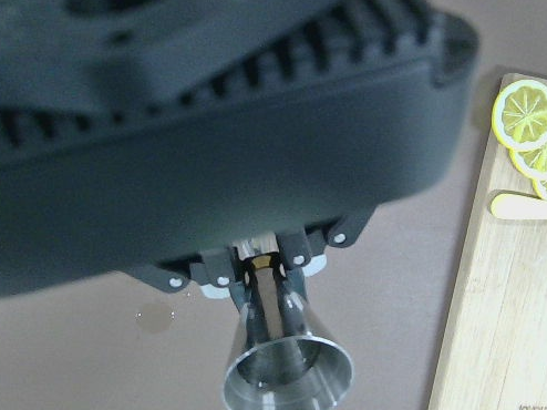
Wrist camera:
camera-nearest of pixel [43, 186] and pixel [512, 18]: pixel [43, 186]
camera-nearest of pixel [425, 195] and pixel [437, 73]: pixel [437, 73]
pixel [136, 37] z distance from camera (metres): 0.064
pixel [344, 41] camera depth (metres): 0.065
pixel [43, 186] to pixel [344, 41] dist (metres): 0.044
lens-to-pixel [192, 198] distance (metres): 0.075
